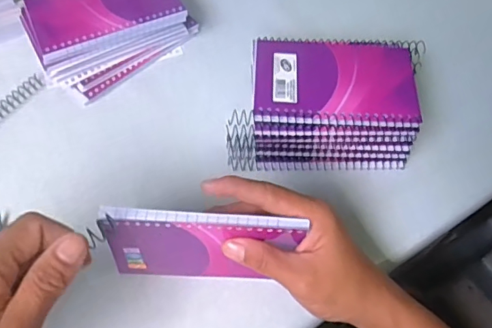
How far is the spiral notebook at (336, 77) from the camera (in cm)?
38.5
